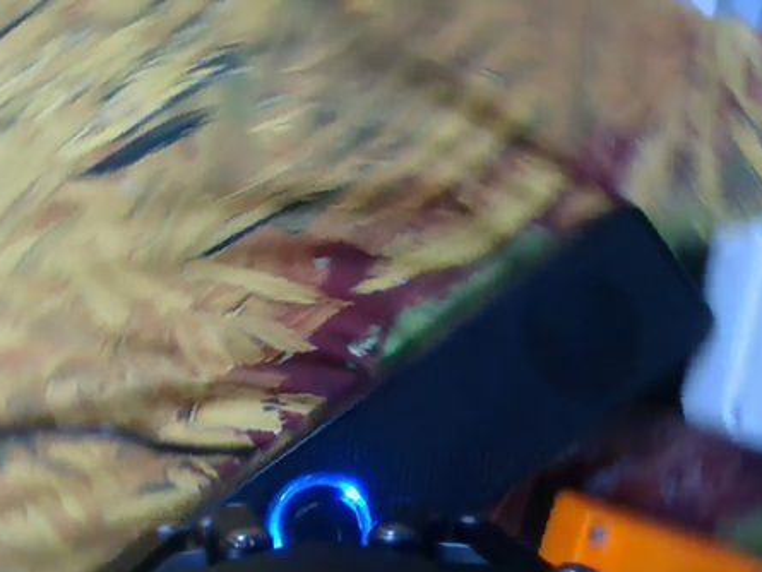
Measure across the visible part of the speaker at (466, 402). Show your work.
True size: about 5.8 cm
Endpoints: (429, 351), (524, 479)
Size in the image = sqrt((524 - 429)^2 + (479 - 351)^2) = 159 px
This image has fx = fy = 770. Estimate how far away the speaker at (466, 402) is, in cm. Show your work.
Distance = focal length * true size / size in the image = 770 * 5.8 / 159 = 28.1 cm
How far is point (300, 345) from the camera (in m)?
0.330
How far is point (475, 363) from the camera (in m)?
0.279
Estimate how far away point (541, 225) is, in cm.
33.9
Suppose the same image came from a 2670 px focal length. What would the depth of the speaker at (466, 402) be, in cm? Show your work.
Distance = focal length * true size / size in the image = 2670 * 5.8 / 159 = 97.4 cm
